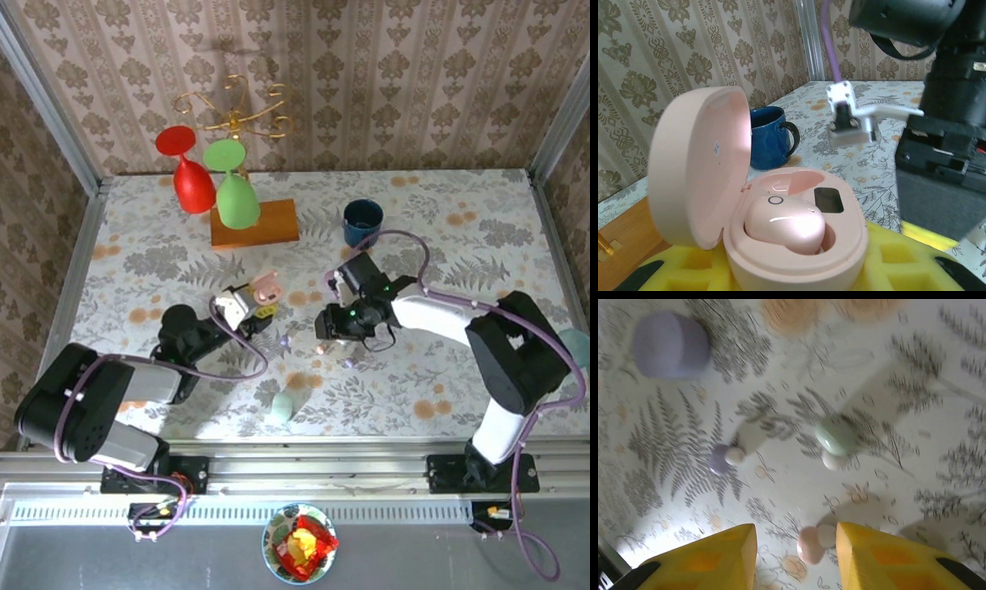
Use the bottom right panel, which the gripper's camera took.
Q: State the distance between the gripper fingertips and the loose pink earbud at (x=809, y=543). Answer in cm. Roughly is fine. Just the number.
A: 4
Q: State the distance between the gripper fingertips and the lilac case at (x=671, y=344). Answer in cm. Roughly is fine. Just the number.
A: 13
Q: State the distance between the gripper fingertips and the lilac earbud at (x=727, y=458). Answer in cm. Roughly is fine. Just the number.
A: 8
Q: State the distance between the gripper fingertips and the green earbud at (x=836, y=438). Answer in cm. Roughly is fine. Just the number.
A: 5
